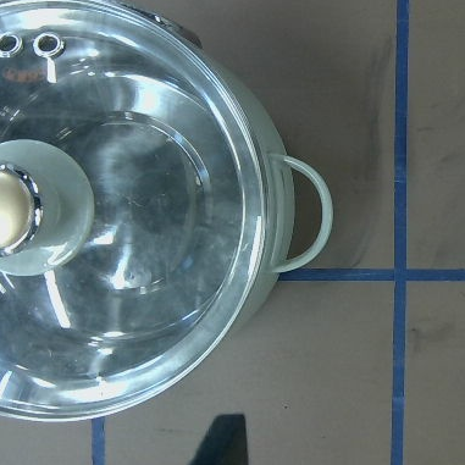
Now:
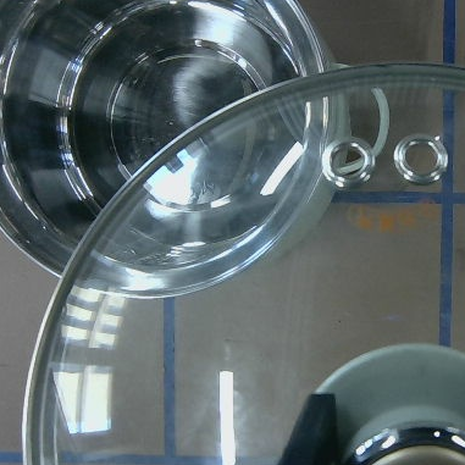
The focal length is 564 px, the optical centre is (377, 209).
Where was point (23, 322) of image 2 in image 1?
out of view
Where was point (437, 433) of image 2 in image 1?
out of view
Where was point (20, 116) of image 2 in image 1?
out of view
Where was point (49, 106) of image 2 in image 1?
out of view
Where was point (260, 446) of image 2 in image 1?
out of view
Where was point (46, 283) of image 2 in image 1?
out of view
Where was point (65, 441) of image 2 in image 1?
out of view
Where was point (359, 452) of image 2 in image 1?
out of view
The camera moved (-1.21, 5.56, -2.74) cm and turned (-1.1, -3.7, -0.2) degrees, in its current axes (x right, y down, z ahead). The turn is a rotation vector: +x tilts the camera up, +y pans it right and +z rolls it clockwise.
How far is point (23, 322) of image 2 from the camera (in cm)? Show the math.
Same point in image 1: out of view, so can't triangulate
Estimated depth ≈ 49.9 cm
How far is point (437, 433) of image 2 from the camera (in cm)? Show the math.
Same point in image 1: out of view, so can't triangulate
Estimated depth ≈ 12.9 cm
